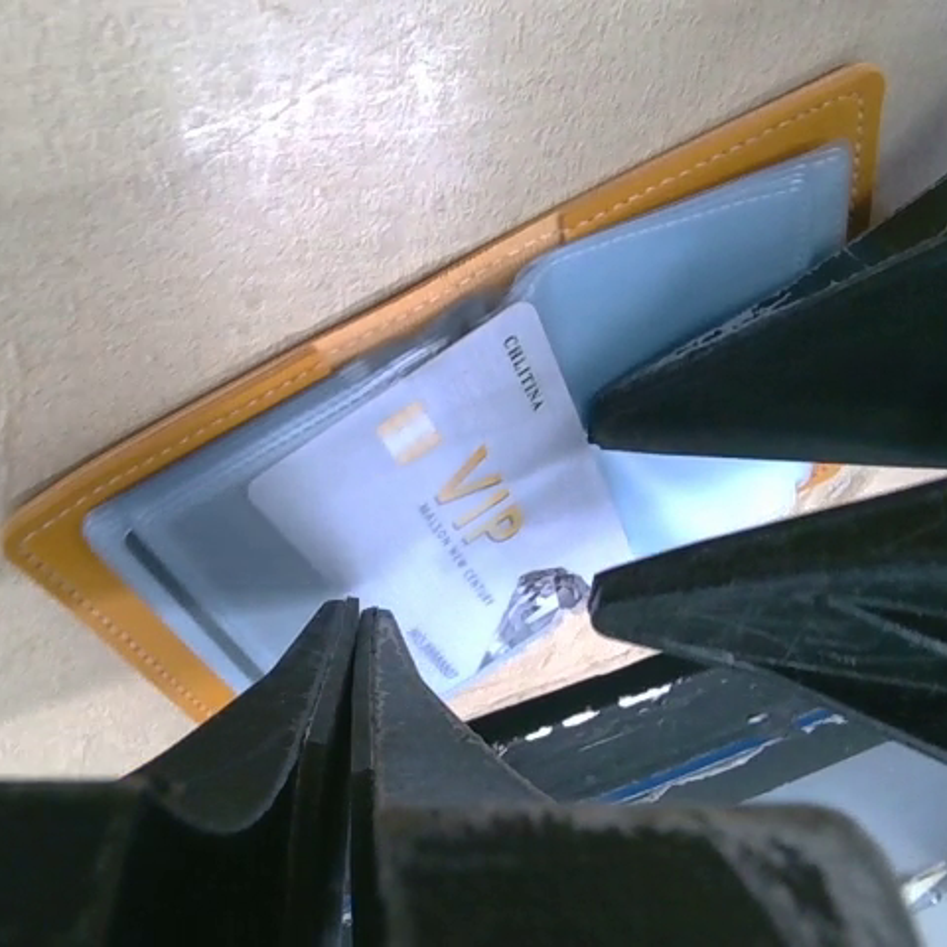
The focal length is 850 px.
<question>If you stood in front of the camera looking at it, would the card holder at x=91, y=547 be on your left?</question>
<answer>No.</answer>
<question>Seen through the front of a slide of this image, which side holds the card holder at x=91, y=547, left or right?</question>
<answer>Left.</answer>
